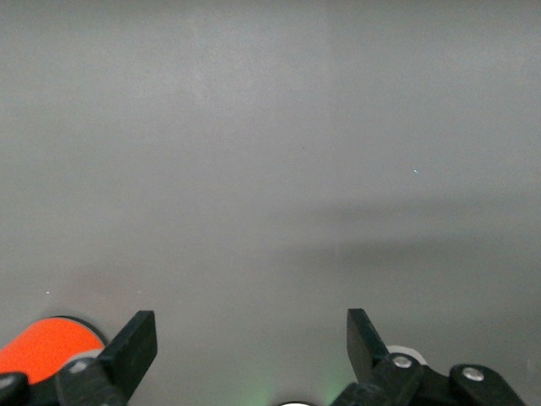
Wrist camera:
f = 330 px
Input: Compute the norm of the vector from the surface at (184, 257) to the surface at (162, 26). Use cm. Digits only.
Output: 39.0
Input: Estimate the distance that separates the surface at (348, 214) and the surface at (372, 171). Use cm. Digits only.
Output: 8.3
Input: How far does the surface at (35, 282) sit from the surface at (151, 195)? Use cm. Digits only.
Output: 30.7
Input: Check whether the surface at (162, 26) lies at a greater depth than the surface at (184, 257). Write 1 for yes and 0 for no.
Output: 0
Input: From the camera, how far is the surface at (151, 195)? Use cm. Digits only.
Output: 58.1
